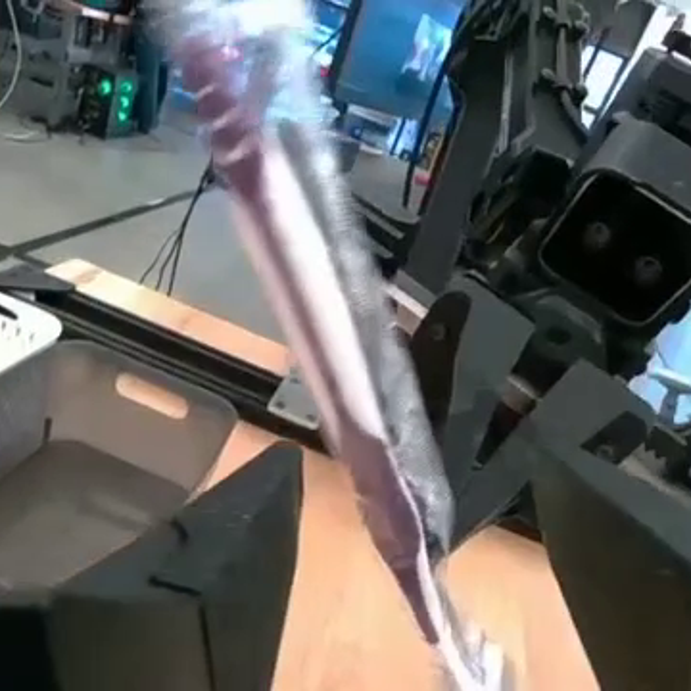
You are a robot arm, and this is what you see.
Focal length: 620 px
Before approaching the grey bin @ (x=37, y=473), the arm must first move 23.0 cm left and 16.7 cm down.
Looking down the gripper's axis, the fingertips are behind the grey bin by 27.3 cm.
